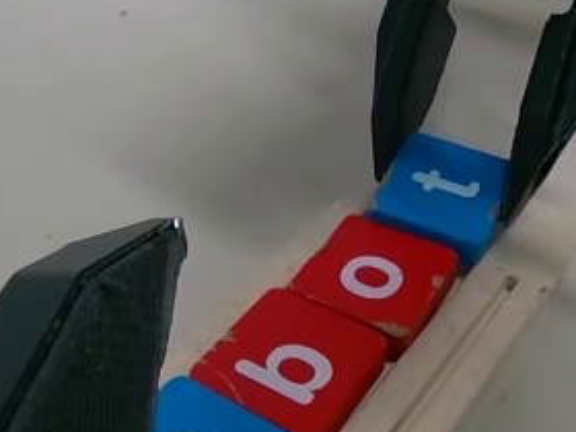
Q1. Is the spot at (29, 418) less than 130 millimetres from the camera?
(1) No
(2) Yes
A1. 2

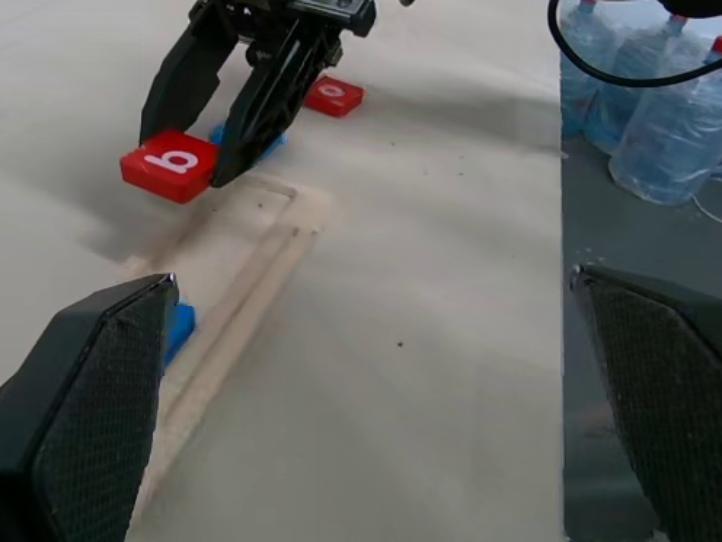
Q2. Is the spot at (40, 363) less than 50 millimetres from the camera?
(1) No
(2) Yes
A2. 1

